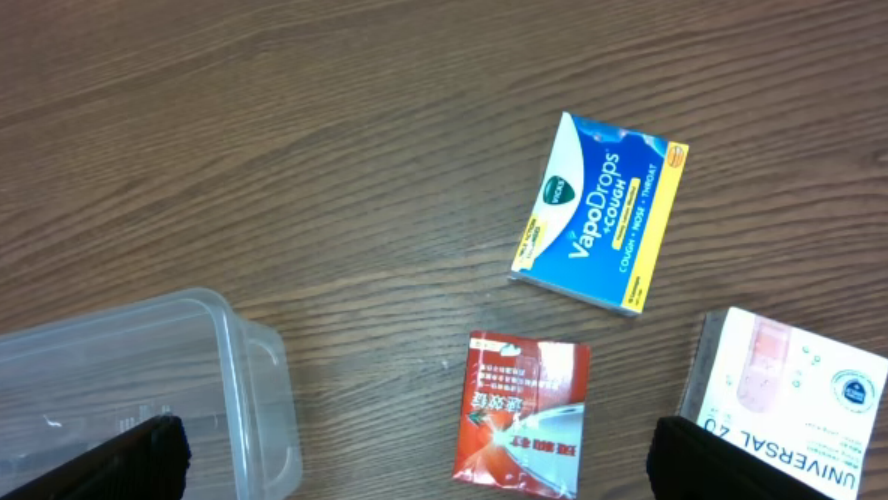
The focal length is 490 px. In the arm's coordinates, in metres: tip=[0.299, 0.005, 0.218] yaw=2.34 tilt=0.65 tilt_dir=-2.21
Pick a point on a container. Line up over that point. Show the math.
Container: at (60, 385)
Where the gripper would land: (455, 391)
Error right in the image ≈ -0.291 m
Error up in the image ≈ 0.000 m
Image right, in the arm's axes = (cos(yaw), sin(yaw)) = (cos(2.34), sin(2.34)) = (-0.696, 0.718)
Image up, in the arm's axes = (-sin(yaw), cos(yaw)) = (-0.718, -0.696)
Move = error right × image right + error up × image up = -0.291 × (-0.696, 0.718) + 0.000 × (-0.718, -0.696) = (0.203, -0.209) m
Target = tip + move = (0.299, 0.005) + (0.203, -0.209) = (0.502, -0.204) m
Length of the move = √(0.203² + (-0.209)²) = 0.291 m
Lined up already (within 0.02 m)? 0.291 ≥ 0.02, so no
